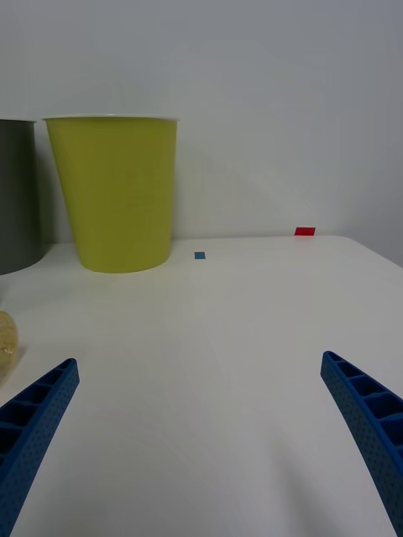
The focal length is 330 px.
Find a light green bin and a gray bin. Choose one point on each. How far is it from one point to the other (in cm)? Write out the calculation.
Light green bin: at (117, 192), depth ≈ 47.2 cm
Gray bin: at (18, 197), depth ≈ 50.6 cm
Offset in the image plane ≈ 16.4 cm
Depth offset = 50.6 - 47.2 = 3.4 cm
Distance = √(offset in the image plane² + depth offset²) = √(16.4² + 3.4²) = 16.7 cm
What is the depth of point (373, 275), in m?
0.52
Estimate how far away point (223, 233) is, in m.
0.71
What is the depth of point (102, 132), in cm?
42.9
